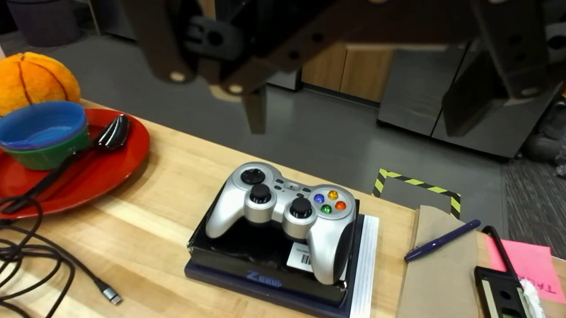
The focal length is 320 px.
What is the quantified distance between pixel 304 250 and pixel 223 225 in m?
0.08

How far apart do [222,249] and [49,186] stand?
254mm

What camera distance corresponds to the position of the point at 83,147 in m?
0.45

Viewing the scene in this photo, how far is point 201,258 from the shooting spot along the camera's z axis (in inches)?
12.48

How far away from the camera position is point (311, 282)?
0.970 ft

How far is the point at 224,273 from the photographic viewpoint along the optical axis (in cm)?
32.0

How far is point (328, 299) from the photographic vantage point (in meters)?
0.30

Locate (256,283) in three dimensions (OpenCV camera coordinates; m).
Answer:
(-0.027, 0.120, 0.316)

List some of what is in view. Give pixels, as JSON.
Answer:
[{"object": "pen", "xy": [442, 241]}, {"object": "gamepad", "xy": [279, 204]}, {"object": "red plate", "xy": [136, 155]}, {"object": "black box", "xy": [248, 254]}]

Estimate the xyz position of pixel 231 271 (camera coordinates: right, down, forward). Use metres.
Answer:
(-0.052, 0.109, 0.316)

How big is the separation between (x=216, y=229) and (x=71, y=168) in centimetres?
25.8

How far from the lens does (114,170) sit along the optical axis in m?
0.43

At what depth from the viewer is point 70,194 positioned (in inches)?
15.48

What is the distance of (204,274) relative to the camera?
12.70 inches

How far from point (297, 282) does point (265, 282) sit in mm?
33
